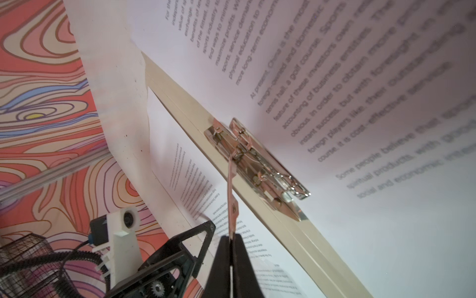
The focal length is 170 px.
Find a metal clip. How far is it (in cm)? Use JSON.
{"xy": [266, 176], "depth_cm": 13.0}
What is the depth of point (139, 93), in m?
0.233
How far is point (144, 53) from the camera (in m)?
0.178
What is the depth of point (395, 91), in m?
0.065
